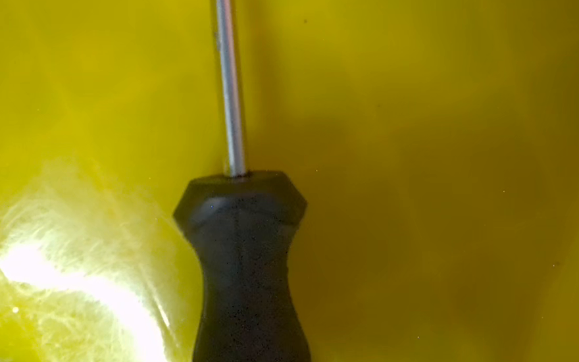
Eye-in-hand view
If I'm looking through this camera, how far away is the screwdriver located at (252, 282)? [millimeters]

About 90 mm.

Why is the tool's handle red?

The handle is not red; it is black.

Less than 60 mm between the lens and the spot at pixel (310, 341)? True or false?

False.

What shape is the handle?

It is flared near the shaft and narrows to a waist below that.

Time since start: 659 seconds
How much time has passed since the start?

659 seconds have passed since the start.

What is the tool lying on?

It is on a shiny yellow surface.

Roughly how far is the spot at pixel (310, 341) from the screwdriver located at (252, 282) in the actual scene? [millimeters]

About 39 mm.

